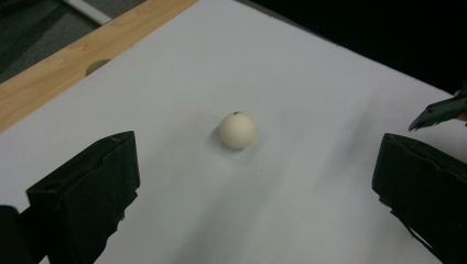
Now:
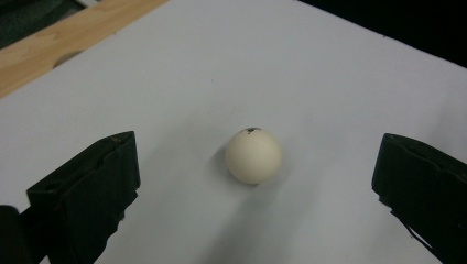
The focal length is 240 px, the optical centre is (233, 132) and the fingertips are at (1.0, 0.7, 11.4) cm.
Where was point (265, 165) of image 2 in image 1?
[246, 135]
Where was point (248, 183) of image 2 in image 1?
[235, 148]
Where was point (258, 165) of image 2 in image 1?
[241, 135]
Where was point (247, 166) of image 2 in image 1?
[234, 136]
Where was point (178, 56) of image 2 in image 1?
[182, 63]
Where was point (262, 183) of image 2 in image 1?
[245, 148]
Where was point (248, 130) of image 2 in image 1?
[233, 113]
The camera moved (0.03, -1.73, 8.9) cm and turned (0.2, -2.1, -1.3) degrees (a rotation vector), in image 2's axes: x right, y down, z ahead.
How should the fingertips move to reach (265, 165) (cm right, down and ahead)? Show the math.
Match in image 1: (246, 135)
Lens distortion: small
Corrected for the turn = (246, 135) rotated by (-0.2, 2.1, 1.3) degrees = (255, 136)
Shift in y = 136 − 165 = -29 px
Pixels from centre = 136 − 132 = 4 px
Depth = (focal length × move down − pixels from centre × move ahead) / shift = (240 × (-1.73) − 4 × 8.9) / (-29) = (-415.2 − 35.6) / (-29) = -450.8 / (-29) = 15.5 cm
Right of the camera = (x − centre x) × depth / focal length = (265 − 233) × 15.5 / 240 = 2.1 cm
Down from the camera = (y − centre y) × depth / focal length = (165 − 132) × 15.5 / 240 = 2.1 cm
From the fingertips = (right, down, depth) − fingertips = (2.1, 2.1, 15.5) − (1.0, 0.7, 11.4) = (1.1, 1.4, 4.1) cm
Is that point where the fingertips would close? no
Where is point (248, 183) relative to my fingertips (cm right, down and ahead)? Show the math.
Match in image 1: (235, 148)
Lens distortion: small
Corrected for the turn = (235, 148) rotated by (-0.2, 2.1, 1.3) degrees = (243, 149)
Shift in y = 149 − 183 = -34 px
Pixels from centre = 149 − 132 = 17 px
Depth = (focal length × move down − pixels from centre × move ahead) / shift = (240 × (-1.73) − 17 × 8.9) / (-34) = (-415.2 − 151.3) / (-34) = -566.5 / (-34) = 16.7 cm
Right of the camera = (x − centre x) × depth / focal length = (248 − 233) × 16.7 / 240 = 1.0 cm
Down from the camera = (y − centre y) × depth / focal length = (183 − 132) × 16.7 / 240 = 3.5 cm
From the fingertips = (right, down, depth) − fingertips = (1.0, 3.5, 16.7) − (1.0, 0.7, 11.4) = (0.0, 2.8, 5.3) cm
Is that point where the fingertips would close? no
